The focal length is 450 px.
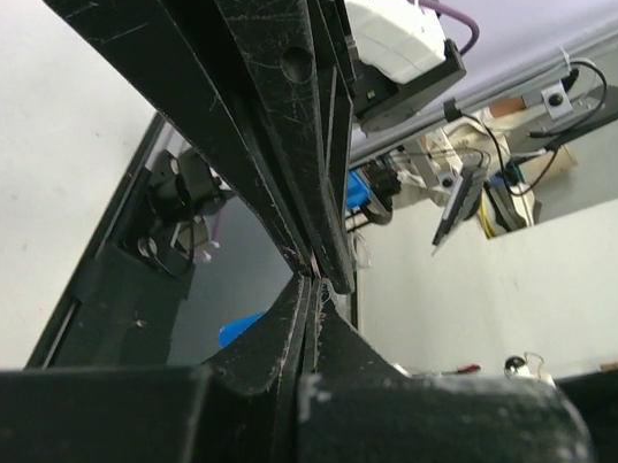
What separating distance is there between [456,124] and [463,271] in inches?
76.80

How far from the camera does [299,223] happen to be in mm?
146

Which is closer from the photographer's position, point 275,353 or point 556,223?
point 275,353

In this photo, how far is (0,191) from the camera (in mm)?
485

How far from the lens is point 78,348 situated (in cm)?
49.5

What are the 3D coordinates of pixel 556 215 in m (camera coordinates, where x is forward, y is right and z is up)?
(2.586, 1.453, 0.095)

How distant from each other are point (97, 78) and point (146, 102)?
87 millimetres

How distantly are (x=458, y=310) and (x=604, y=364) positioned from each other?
0.761 meters

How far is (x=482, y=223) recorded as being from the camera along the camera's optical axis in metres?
2.787

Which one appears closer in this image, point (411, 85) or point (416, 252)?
point (411, 85)

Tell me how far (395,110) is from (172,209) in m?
0.431

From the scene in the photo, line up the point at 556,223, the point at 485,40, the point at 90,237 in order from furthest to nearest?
the point at 556,223
the point at 485,40
the point at 90,237

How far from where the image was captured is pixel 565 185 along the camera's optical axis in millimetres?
2660

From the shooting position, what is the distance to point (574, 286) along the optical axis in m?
2.284

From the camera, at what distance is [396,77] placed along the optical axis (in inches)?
11.37

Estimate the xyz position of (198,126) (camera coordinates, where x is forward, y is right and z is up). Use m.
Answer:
(0.126, -0.030, 0.029)

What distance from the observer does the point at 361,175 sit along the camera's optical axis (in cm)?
136.8

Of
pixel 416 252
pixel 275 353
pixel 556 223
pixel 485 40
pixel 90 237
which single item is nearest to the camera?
pixel 275 353

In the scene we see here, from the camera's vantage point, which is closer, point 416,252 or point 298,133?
point 298,133

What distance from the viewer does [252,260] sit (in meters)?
0.831

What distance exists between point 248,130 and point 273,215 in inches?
1.04

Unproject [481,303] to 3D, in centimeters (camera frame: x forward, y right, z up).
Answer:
(250.9, 97.4, -40.8)

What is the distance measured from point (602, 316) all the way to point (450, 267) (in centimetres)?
85.6
